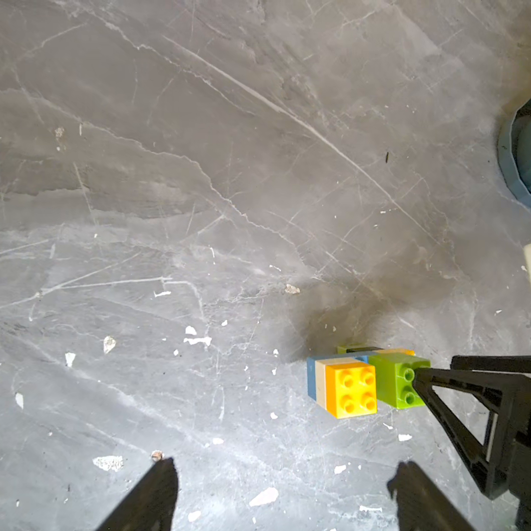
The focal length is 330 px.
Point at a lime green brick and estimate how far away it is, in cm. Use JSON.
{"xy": [395, 367], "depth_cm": 24.9}
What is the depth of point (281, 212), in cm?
32.9
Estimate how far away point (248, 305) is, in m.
0.314
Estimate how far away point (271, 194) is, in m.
0.328
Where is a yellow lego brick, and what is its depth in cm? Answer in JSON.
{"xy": [352, 379], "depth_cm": 25.0}
